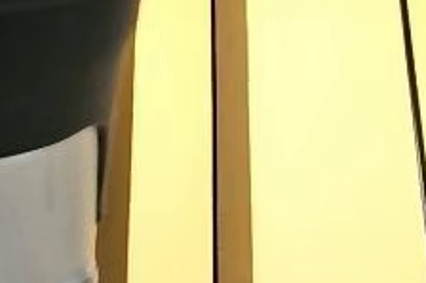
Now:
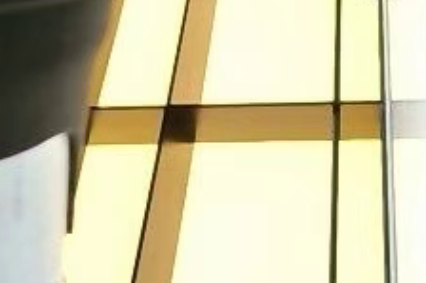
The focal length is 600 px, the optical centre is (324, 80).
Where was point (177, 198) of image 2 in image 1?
[245, 19]
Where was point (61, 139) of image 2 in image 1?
on the gripper
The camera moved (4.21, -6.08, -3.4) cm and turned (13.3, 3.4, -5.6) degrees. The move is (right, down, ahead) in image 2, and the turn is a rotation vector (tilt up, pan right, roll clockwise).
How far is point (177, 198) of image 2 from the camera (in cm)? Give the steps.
Match in image 1: (245, 19)
Lens distortion: small
With the camera's turn undone = (245, 19) rotated by (-13.3, -3.4, 5.6) degrees = (208, 150)
Shift in y = 150 - 198 = -48 px
Pixels from centre = 150 - 80 = 70 px
Depth = (focal length × move down - pixels from centre × move ahead) / shift = (600 × (-6.08) - 70 × (-3.4)) / (-48) = (-3648 - (-238)) / (-48) = -3410 / (-48) = 71.0 cm
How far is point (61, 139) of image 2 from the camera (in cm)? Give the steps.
Match in image 1: it moves with the camera, so can't triangulate
Estimated depth ≈ 6.2 cm
